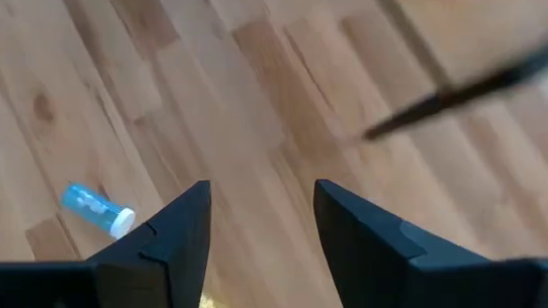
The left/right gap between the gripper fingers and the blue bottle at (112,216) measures 0.120 metres to the left.
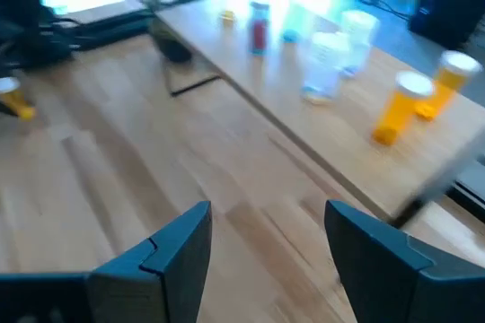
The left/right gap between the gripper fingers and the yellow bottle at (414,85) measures 0.119 metres to the right.
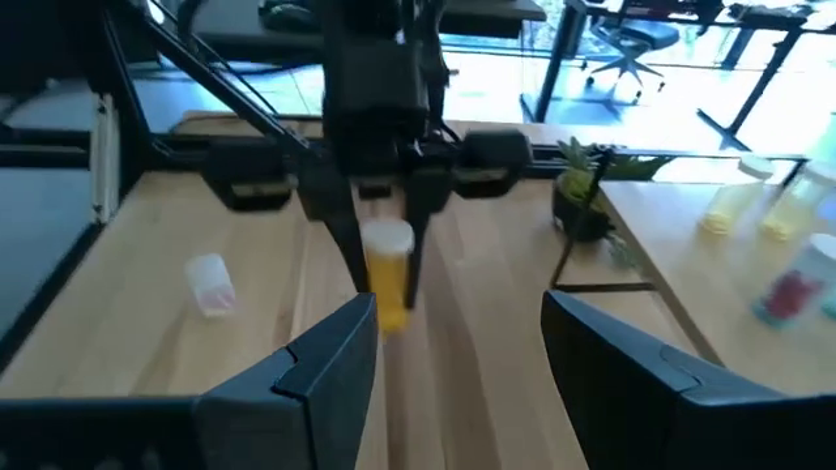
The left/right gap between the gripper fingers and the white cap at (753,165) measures 0.230 metres to the right.
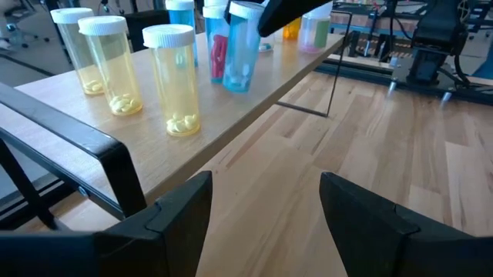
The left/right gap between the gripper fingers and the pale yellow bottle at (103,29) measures 0.095 metres to the left.
